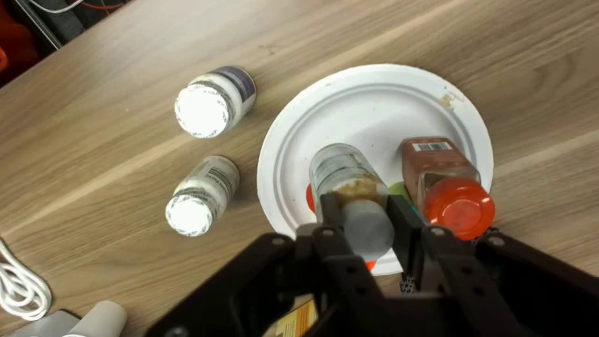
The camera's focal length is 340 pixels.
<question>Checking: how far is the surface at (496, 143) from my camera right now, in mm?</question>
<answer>320</answer>
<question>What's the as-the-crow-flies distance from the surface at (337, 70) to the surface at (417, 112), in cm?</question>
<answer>8.2</answer>
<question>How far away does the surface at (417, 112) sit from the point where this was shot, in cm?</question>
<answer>31.1</answer>
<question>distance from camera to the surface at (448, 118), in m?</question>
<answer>0.301</answer>
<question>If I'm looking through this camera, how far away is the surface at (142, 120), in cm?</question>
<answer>34.1</answer>
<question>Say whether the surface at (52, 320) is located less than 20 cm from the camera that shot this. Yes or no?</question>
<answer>no</answer>
